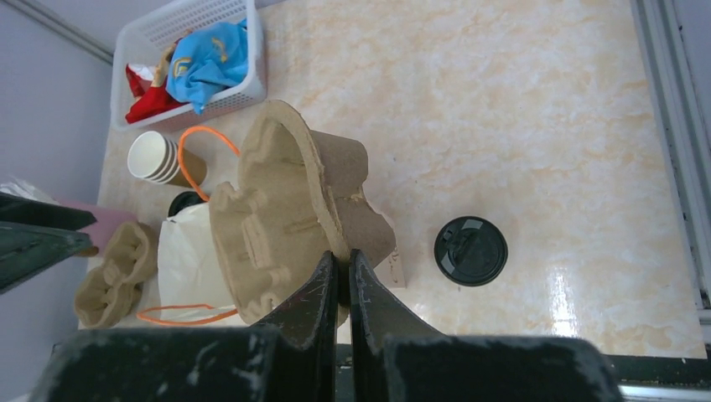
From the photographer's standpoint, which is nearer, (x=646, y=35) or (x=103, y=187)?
(x=646, y=35)

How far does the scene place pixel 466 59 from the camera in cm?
61.7

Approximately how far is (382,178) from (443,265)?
0.697 feet

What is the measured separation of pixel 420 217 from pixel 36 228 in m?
0.47

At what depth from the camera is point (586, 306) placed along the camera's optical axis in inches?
19.06

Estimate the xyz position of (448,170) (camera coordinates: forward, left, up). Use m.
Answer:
(0.588, -0.150, 0.054)

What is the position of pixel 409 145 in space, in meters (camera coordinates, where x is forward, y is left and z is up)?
(0.620, -0.092, 0.099)

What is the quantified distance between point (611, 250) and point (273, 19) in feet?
2.51

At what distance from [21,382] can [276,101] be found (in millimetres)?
975

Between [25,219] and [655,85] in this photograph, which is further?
[655,85]

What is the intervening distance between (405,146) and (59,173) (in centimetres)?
81.0

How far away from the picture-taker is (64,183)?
2.788 feet

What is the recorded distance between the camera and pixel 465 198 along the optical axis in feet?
1.87

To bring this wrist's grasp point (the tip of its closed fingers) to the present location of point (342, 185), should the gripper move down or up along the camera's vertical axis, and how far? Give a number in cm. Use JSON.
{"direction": "up", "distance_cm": 2.8}

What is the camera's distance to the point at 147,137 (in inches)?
25.71

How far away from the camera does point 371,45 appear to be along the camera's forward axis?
0.69 metres

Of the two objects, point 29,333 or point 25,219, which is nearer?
point 25,219

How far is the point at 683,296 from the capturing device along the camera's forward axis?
1.481 feet

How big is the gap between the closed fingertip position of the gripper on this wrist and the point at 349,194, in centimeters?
2.9

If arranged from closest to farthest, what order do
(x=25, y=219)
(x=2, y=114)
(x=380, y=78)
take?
(x=25, y=219) → (x=380, y=78) → (x=2, y=114)

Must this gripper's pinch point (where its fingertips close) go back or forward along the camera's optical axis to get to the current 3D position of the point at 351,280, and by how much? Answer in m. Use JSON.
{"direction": "back", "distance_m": 0.042}

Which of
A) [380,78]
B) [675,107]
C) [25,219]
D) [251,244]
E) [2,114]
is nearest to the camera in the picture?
[251,244]

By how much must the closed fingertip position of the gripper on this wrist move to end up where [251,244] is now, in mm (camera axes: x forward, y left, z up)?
(61, 56, -3)

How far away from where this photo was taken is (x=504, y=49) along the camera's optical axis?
1.964 feet

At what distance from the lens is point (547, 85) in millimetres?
563

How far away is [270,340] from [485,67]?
25.93 inches

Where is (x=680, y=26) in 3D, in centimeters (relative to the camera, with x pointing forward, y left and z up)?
(53.6, -48.5, 26.5)
